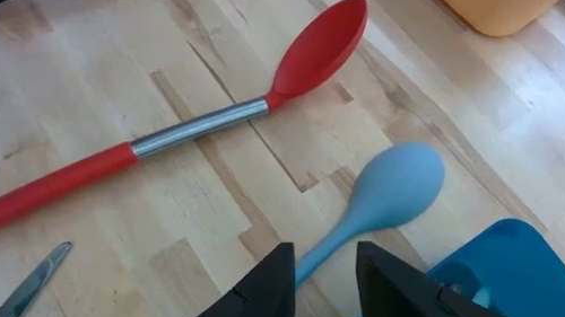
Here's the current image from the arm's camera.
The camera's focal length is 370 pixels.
Distance from the fingertips to the pale-blue silicone spoon: 18 cm.
